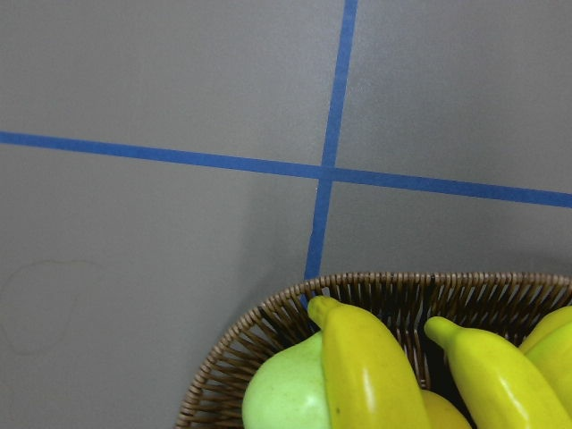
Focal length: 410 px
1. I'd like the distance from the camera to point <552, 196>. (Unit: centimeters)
Maybe 28.5cm.
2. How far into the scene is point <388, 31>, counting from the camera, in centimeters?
Its depth is about 32.2cm.
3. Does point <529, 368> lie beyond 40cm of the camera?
no
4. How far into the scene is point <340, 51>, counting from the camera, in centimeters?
Depth: 32.3cm.
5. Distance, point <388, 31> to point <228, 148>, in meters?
Straight line: 0.155m.
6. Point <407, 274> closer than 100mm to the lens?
no
